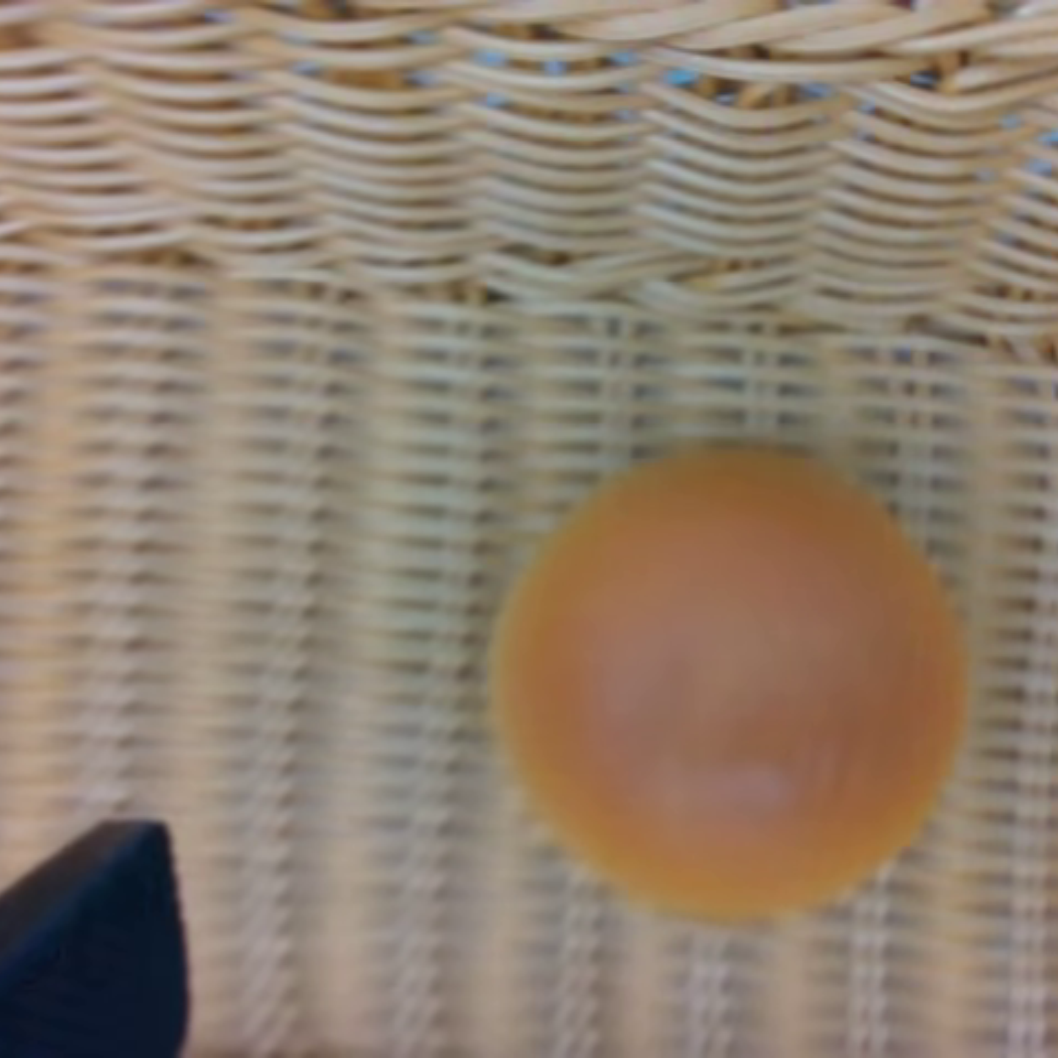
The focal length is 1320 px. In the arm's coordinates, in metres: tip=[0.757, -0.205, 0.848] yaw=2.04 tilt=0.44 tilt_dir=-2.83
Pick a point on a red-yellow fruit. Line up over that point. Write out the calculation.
Red-yellow fruit: at (728, 677)
Spot straight below the gripper: (626, 781)
Gap right in the picture ≈ 0.013 m
Gap up in the picture ≈ 0.015 m
Picture right, in the arm's axes = (cos(yaw), sin(yaw)) = (cos(2.04), sin(2.04)) = (-0.452, 0.892)
Picture up, in the arm's axes = (-sin(yaw), cos(yaw)) = (-0.892, -0.452)
Move = gap right · picture right + gap up · picture up = 0.013 · (-0.452, 0.892) + 0.015 · (-0.892, -0.452) = (-0.019, 0.005) m
Goal = tip + move = (0.757, -0.205) + (-0.019, 0.005) = (0.738, -0.200) m
Length of the move = √((-0.019)² + 0.005²) = 0.01965 m
Lined up before moving (within 0.02 m)? 0.01965 < 0.02, so yes
